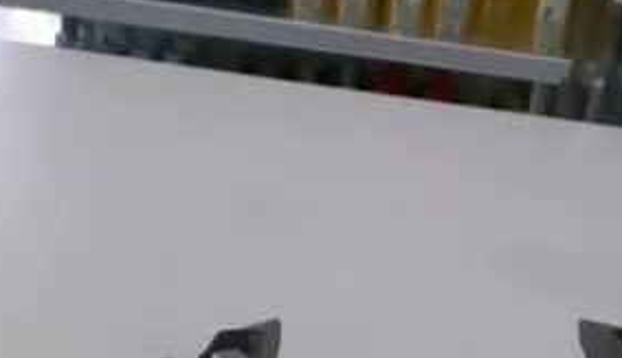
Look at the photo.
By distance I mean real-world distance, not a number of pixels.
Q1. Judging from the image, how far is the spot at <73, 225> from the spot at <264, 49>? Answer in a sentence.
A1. As the crow flies, the spot at <73, 225> to the spot at <264, 49> is 98.8 cm.

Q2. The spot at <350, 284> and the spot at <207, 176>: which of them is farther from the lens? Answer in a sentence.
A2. For the spot at <350, 284> versus the spot at <207, 176>, the deeper object is the spot at <207, 176>.

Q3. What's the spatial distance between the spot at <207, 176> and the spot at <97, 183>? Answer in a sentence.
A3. The Euclidean distance from the spot at <207, 176> to the spot at <97, 183> measures 6.4 cm.

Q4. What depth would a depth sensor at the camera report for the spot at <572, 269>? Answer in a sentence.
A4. Looking through the camera, the spot at <572, 269> is about 39.6 cm away.

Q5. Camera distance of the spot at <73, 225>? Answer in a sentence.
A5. Along the camera's viewing axis, the spot at <73, 225> is 39.8 cm out.

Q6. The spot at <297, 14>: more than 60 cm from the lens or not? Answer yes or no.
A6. yes

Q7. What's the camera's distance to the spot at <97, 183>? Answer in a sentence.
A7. The spot at <97, 183> has a depth from the camera of 44.1 cm.

